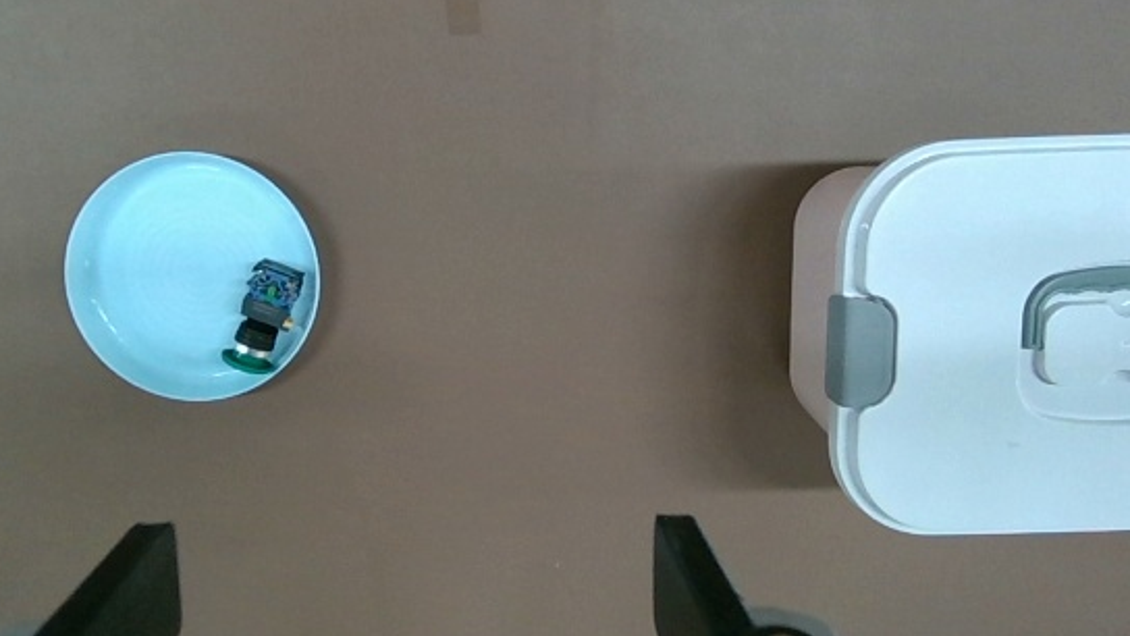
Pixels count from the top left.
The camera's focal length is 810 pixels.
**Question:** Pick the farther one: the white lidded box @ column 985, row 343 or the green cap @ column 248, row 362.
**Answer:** Probably the green cap.

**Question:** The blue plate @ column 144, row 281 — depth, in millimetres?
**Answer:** About 599 millimetres.

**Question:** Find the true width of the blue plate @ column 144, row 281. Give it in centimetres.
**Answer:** The blue plate @ column 144, row 281: about 18.4 centimetres.

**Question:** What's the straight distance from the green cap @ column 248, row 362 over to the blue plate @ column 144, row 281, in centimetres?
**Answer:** About 10.1 centimetres.

